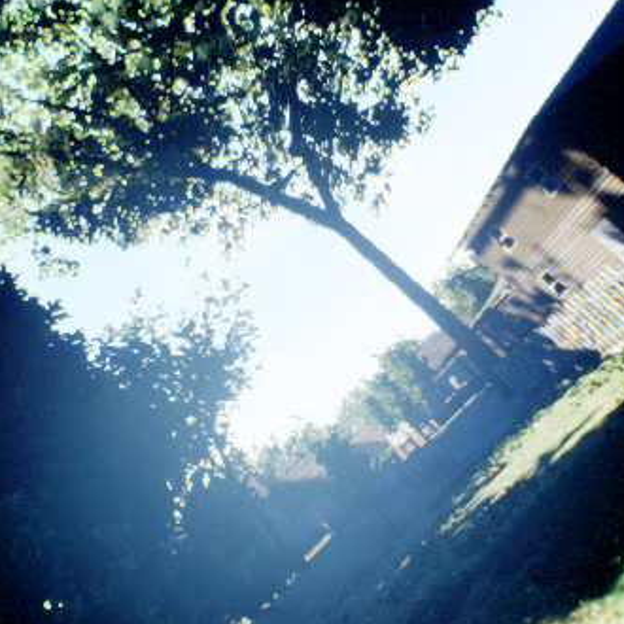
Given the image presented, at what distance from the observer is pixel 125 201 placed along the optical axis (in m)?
28.1

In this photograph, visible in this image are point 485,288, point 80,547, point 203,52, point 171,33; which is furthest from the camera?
point 485,288

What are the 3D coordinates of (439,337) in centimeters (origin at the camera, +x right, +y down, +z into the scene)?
(1590, 349, 7610)

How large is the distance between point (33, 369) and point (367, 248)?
49.1ft

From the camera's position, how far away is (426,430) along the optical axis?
4675 centimetres

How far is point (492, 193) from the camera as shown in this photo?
30.4 m

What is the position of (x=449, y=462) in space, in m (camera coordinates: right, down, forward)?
(3.47, 3.87, 15.19)

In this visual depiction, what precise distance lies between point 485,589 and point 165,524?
22747 millimetres

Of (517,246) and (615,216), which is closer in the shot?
(615,216)

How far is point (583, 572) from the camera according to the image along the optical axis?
179 inches

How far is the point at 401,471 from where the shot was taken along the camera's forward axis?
735 inches

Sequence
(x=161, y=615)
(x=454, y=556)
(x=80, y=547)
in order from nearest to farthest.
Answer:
(x=454, y=556), (x=161, y=615), (x=80, y=547)

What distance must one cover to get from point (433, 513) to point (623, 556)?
931 cm

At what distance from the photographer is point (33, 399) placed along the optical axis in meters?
24.9

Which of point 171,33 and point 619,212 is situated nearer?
point 171,33

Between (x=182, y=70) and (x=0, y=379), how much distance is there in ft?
48.7

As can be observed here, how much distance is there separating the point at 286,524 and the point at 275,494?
5.37m

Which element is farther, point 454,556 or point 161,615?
point 161,615

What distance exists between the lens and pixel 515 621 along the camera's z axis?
4776 millimetres

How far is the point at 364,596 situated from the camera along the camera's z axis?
11.5 meters

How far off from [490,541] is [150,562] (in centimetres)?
2136

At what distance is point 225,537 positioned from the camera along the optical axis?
25044 millimetres

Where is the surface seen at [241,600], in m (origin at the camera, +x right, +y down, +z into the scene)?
(-3.08, 12.51, 25.16)
